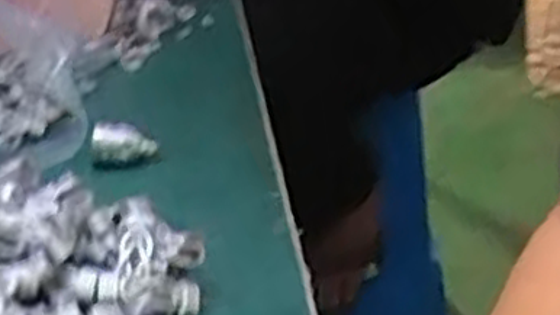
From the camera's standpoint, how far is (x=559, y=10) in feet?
6.92

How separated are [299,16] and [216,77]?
38.8cm

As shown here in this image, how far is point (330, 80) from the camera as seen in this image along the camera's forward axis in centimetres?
112.9

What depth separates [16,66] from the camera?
0.67 m

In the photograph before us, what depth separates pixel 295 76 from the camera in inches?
42.73

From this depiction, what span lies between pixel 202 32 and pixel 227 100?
0.13m

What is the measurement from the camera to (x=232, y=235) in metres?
0.49

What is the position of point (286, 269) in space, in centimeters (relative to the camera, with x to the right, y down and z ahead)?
(0.3, 5.2, 47.3)

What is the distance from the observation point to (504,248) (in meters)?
1.78

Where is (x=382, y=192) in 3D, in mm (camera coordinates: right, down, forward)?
(132, 45, 1313)

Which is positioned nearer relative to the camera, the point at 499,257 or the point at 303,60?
the point at 303,60

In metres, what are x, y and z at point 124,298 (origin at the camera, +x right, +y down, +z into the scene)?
(-0.066, 0.060, 0.423)

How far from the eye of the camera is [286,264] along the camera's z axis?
477mm

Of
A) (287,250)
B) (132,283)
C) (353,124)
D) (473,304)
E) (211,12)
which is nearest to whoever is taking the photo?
(132,283)

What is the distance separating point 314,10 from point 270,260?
62.2cm

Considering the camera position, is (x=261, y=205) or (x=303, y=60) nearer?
(x=261, y=205)

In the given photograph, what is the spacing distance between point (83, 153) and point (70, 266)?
0.459ft

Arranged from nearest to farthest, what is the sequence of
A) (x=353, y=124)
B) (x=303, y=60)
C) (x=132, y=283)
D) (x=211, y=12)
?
1. (x=132, y=283)
2. (x=211, y=12)
3. (x=303, y=60)
4. (x=353, y=124)

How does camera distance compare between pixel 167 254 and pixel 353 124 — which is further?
pixel 353 124

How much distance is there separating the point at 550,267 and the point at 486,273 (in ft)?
4.61

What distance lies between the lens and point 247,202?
526 millimetres

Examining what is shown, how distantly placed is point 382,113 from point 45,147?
72.9cm

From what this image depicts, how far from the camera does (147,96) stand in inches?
25.93
